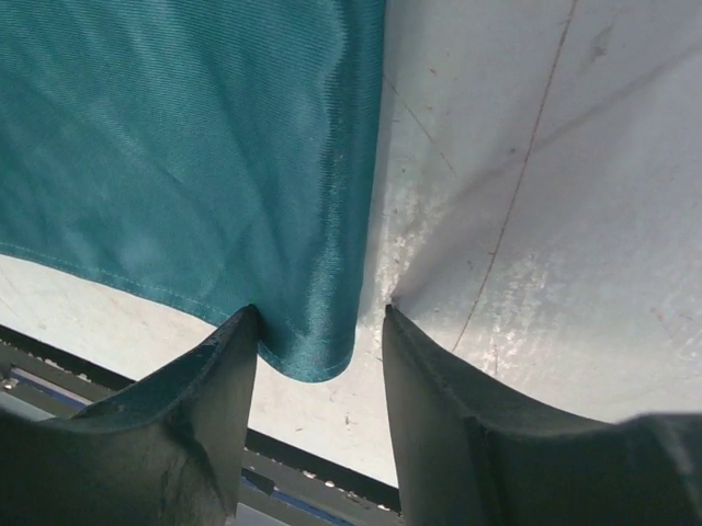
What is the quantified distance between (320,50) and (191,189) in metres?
0.061

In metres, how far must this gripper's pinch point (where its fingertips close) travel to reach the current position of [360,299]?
0.014

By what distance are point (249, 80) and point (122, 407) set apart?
0.071 m

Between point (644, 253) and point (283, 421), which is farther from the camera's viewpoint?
point (283, 421)

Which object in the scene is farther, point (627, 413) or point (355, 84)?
point (627, 413)

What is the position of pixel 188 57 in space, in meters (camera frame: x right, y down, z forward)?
(-0.037, -0.047, 0.105)

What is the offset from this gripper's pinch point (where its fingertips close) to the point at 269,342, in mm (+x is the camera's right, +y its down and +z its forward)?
(-17, 9, 7)

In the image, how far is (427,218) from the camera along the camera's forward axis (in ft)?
0.393

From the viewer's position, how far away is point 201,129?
11.7 cm

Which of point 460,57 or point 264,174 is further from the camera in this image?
point 264,174

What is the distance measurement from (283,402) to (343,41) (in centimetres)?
17.8

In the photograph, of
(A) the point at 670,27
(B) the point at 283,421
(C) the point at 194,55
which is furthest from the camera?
(B) the point at 283,421

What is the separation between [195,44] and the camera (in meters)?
0.102

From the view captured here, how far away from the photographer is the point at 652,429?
0.034 metres

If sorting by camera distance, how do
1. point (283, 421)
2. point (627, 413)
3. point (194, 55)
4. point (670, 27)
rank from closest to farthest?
point (670, 27) → point (194, 55) → point (627, 413) → point (283, 421)

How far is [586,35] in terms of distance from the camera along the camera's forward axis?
0.082 m

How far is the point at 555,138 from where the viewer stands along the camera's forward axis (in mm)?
95

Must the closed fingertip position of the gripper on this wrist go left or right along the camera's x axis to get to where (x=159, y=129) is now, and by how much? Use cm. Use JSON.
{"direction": "left", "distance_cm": 4.1}

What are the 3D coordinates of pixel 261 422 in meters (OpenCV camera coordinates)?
(-0.049, 0.087, 0.254)

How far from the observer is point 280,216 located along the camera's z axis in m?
0.125

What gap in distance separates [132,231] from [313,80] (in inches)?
3.77

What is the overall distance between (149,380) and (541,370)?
0.367 ft

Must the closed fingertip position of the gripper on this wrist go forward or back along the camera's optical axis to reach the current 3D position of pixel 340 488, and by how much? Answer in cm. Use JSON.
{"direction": "forward", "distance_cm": 12.7}

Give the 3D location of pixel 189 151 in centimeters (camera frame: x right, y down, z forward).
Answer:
(-4.3, -3.0, 12.4)

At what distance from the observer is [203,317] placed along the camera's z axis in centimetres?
17.4

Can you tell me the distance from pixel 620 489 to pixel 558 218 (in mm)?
79

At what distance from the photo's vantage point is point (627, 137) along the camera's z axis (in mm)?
91
